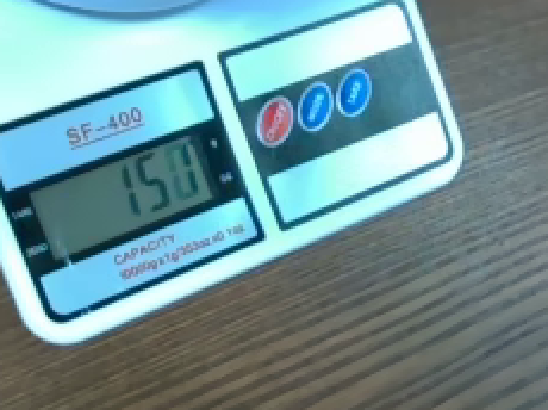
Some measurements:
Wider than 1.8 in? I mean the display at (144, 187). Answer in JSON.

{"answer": false}

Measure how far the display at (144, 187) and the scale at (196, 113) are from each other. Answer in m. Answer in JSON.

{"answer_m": 0.027}

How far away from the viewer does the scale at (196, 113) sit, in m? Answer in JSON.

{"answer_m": 0.223}

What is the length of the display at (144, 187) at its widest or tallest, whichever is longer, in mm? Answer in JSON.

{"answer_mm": 49}

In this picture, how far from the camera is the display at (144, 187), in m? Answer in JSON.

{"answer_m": 0.218}

